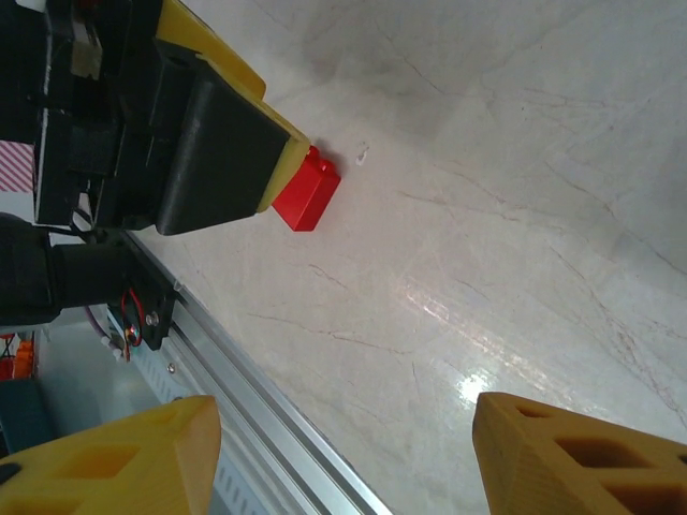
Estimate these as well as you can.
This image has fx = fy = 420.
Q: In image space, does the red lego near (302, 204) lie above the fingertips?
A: yes
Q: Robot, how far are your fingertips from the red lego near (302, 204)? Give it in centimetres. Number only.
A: 16
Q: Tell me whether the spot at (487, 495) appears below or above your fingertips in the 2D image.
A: below
